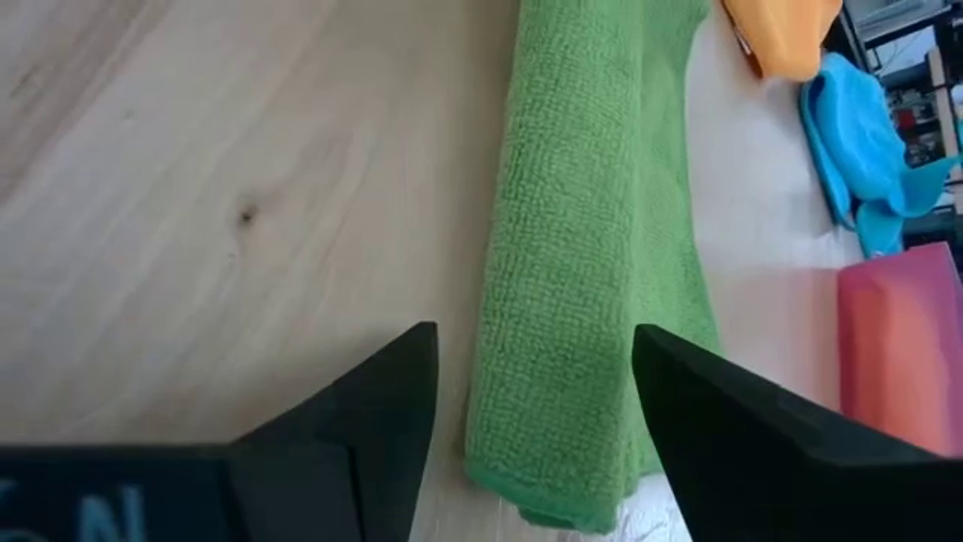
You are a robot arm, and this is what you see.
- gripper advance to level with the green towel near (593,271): 0.8 centimeters
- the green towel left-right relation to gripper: right
